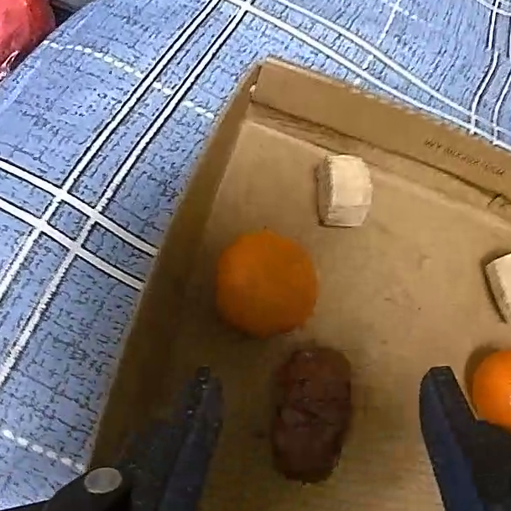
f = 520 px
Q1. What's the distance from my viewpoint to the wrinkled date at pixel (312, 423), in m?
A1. 0.153 metres

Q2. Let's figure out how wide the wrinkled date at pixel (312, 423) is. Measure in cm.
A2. 2.6 centimetres

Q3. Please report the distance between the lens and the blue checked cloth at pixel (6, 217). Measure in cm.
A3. 16.4 centimetres

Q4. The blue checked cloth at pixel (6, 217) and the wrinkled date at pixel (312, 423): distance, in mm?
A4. 131 millimetres

